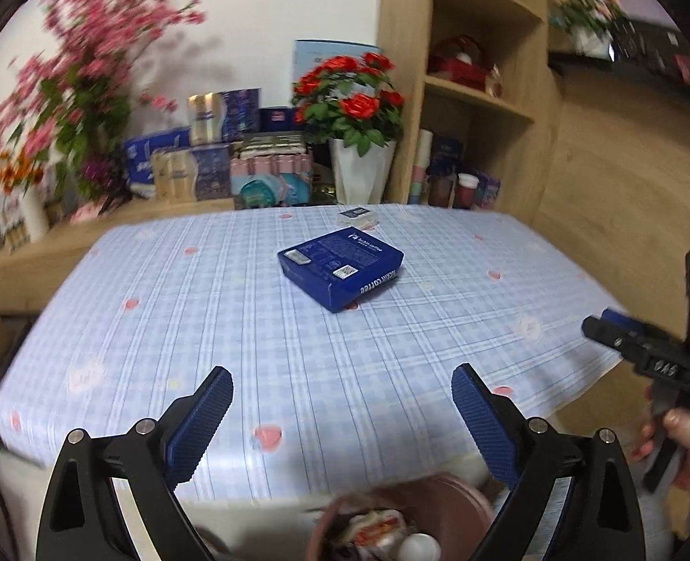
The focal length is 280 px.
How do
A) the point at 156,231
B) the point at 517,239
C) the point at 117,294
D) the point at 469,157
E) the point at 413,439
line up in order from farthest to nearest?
the point at 469,157, the point at 517,239, the point at 156,231, the point at 117,294, the point at 413,439

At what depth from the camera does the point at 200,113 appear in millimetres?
632

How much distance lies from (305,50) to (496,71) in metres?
0.589

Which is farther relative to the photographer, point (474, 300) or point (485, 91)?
point (485, 91)

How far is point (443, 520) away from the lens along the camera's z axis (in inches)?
14.08

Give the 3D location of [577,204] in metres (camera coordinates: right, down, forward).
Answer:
(0.727, -0.243, 0.642)

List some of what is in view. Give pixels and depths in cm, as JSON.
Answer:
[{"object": "counter", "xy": [157, 330], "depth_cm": 30.0}]

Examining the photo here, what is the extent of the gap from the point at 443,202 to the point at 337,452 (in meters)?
0.788

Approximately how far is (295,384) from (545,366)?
323 mm

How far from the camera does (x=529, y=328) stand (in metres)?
0.361

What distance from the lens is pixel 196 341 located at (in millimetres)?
296

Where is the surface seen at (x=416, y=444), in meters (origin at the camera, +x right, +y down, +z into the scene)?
(0.067, 0.150, 0.224)

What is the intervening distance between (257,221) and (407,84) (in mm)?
509

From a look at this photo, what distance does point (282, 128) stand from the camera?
2.533 ft

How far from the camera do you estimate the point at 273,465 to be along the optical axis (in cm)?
19.7

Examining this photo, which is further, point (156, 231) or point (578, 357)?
point (156, 231)

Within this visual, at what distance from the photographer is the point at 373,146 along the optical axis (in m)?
0.629

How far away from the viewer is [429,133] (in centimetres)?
66.7
